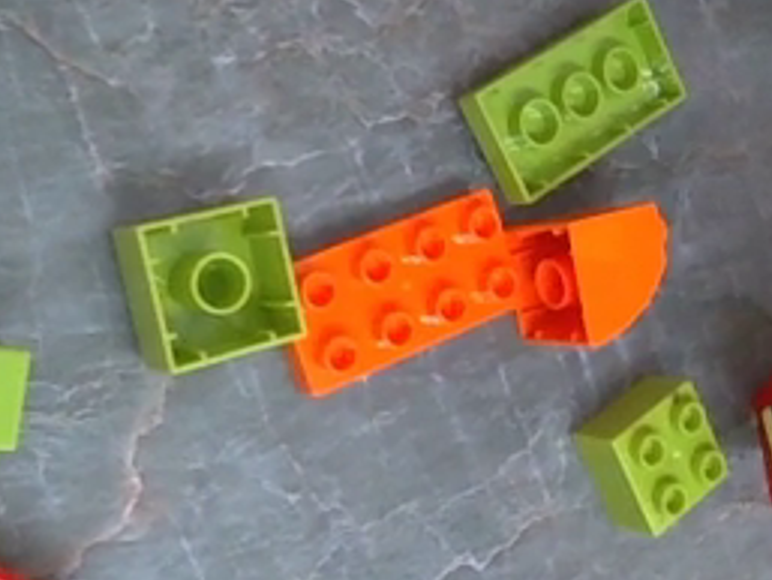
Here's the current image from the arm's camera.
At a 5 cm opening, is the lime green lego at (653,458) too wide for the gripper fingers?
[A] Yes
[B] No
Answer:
B
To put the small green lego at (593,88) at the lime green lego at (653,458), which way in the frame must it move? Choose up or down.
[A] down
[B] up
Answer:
A
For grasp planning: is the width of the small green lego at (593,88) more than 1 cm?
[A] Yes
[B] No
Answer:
A
